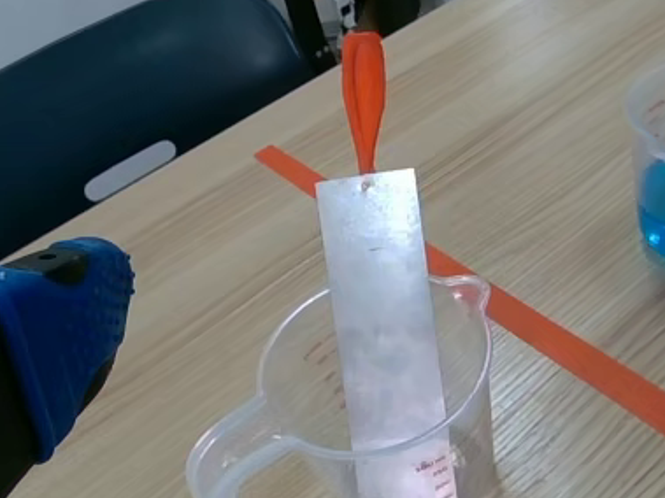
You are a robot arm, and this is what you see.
What depth would a depth sensor at the camera report for point [392, 35]? -> It's about 70.3 centimeters away.
Estimate the distance between the camera and point [227, 23]. -> Roughly 76.0 centimeters from the viewpoint.
How far do you reckon point [227, 23] is from point [107, 274]? -> My estimate is 70.3 centimeters.
Tell me whether point [107, 274] is closer to the camera than point [316, 298]. -> Yes
